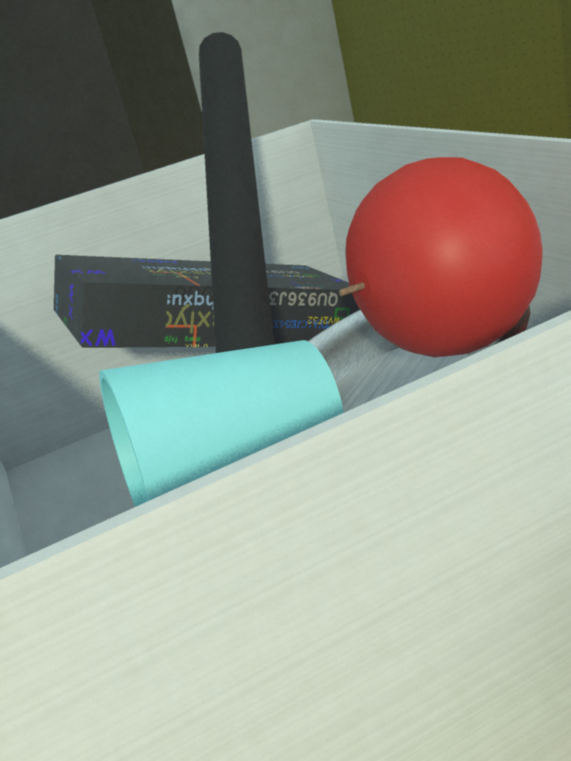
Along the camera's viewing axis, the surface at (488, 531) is 20.5 centimetres out.
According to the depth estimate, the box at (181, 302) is 42.3 centimetres from the camera.
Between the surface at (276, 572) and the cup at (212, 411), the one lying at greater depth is the cup at (212, 411).
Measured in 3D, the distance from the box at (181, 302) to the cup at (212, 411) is 17.1 centimetres.
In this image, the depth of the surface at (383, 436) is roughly 17.9 centimetres.
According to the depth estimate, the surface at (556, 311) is 39.6 centimetres from the camera.
